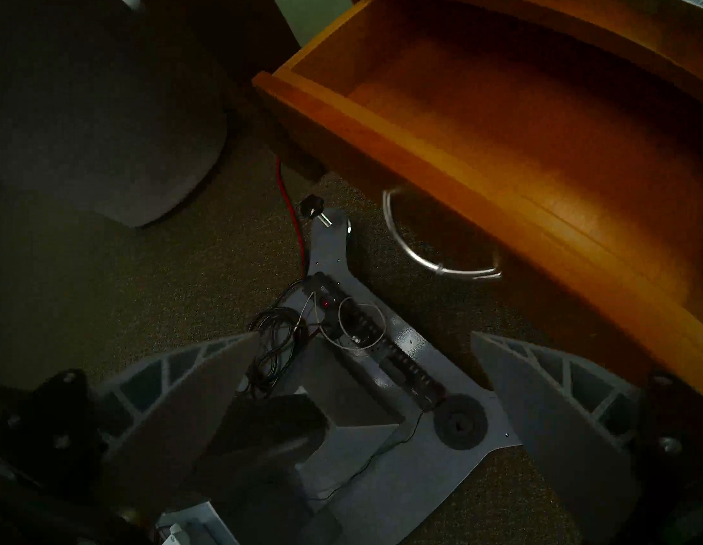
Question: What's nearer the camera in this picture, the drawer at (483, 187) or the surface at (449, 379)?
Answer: The drawer at (483, 187).

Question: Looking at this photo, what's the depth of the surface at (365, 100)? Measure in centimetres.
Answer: 33.1 centimetres.

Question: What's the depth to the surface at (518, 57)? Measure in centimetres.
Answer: 28.1 centimetres.

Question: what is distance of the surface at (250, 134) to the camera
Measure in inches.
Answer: 46.3 inches.

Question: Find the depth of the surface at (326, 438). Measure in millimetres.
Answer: 538 millimetres.

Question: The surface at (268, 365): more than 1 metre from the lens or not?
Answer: Nope.

